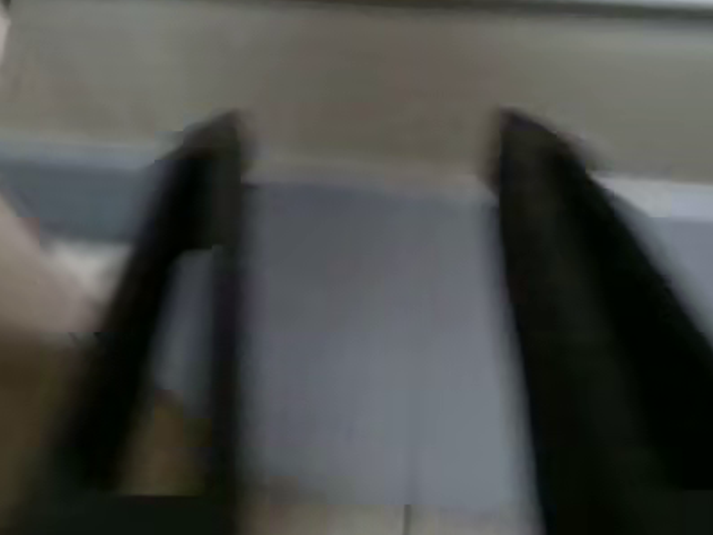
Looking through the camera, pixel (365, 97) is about 36.8 centimeters away.
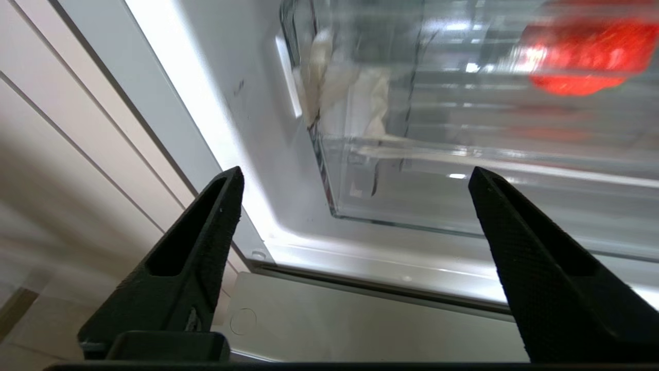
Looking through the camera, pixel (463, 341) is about 22.7 centimeters away.
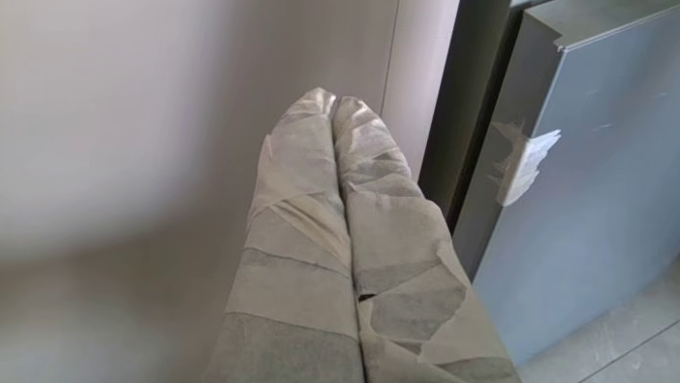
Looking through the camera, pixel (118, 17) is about 37.6 centimeters away.
